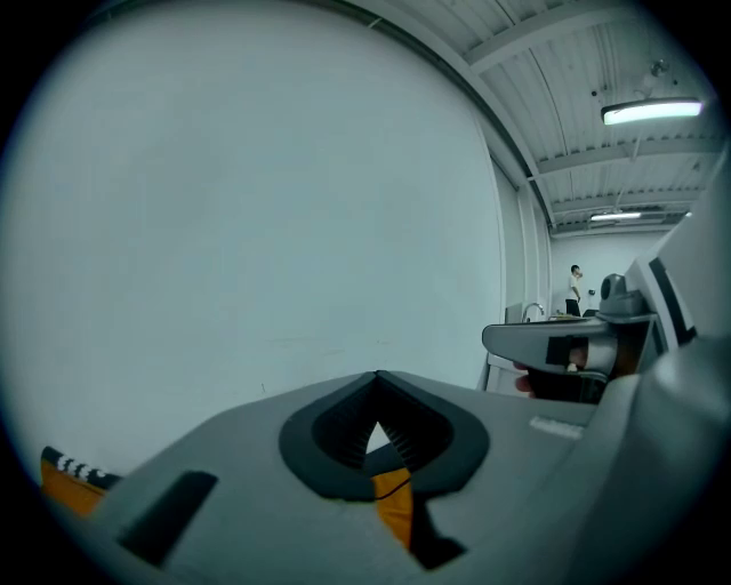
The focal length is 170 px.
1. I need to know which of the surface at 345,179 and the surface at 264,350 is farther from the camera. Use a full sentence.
From the camera's viewpoint, the farther of the surface at 345,179 and the surface at 264,350 is the surface at 345,179.
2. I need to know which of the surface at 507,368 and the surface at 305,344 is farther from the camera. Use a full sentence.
From the camera's viewpoint, the farther of the surface at 507,368 and the surface at 305,344 is the surface at 507,368.
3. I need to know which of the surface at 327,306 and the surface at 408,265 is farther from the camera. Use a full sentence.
From the camera's viewpoint, the farther of the surface at 327,306 and the surface at 408,265 is the surface at 408,265.
